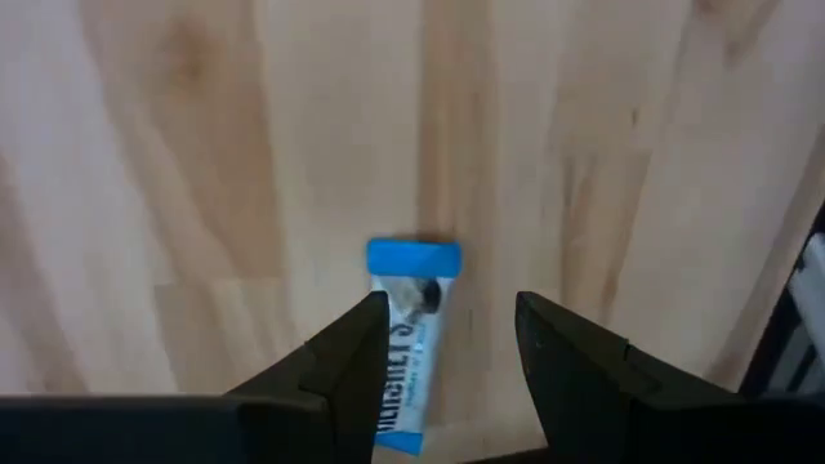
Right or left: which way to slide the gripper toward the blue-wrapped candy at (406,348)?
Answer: left
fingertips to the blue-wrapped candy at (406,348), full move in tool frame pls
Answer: left: 0.5 inches, down: 1.5 inches, forward: 1.4 inches
